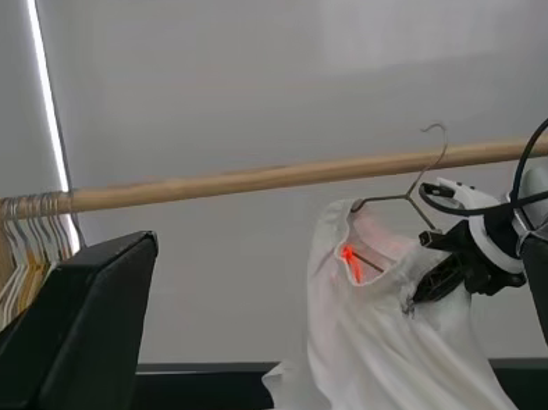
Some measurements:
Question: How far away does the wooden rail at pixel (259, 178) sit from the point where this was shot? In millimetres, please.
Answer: 652 millimetres

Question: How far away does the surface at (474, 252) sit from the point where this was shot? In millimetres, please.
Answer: 462 millimetres

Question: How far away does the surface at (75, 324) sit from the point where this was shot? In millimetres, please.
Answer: 69 millimetres

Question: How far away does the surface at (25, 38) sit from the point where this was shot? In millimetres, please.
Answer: 1212 millimetres

